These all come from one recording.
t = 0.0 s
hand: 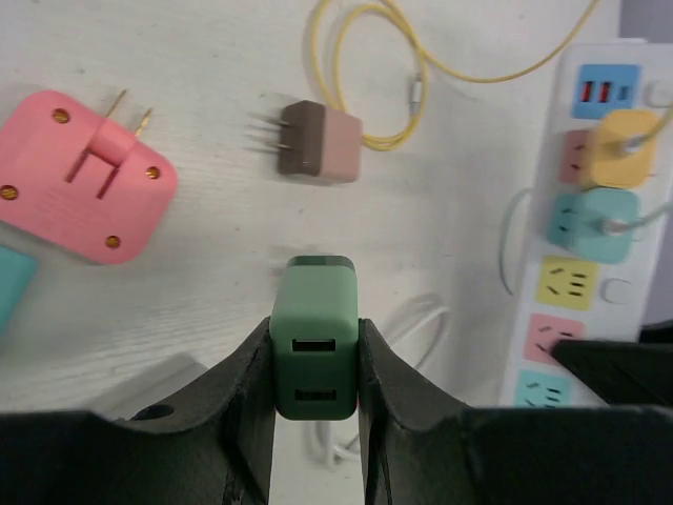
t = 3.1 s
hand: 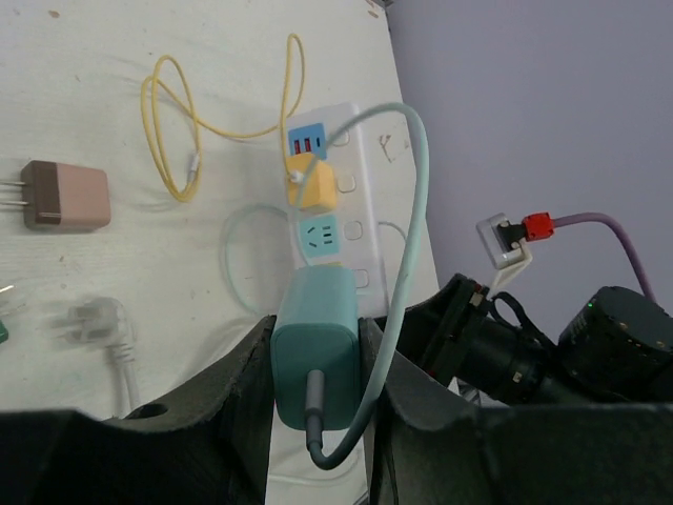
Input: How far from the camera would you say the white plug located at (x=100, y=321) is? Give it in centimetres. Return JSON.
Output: {"value_cm": 29.0}
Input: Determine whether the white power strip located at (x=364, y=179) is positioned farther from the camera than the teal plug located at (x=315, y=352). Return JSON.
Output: {"value": true}
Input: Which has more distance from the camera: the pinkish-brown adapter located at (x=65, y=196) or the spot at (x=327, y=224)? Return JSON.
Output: {"value": "spot at (x=327, y=224)"}
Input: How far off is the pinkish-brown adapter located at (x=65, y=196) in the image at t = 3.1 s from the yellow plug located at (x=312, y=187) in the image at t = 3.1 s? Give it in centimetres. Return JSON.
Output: {"value_cm": 17.3}
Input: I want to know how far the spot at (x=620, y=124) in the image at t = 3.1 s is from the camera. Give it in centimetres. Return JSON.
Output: {"value_cm": 58.7}
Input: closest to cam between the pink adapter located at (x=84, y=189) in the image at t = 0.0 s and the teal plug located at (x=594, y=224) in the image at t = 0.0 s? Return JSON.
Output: {"value": "pink adapter"}
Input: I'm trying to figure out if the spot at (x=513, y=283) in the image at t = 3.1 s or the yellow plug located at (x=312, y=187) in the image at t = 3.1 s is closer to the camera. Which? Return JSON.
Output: {"value": "yellow plug located at (x=312, y=187) in the image at t = 3.1 s"}
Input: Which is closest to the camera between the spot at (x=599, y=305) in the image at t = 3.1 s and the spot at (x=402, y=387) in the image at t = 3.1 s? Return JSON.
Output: {"value": "spot at (x=402, y=387) in the image at t = 3.1 s"}
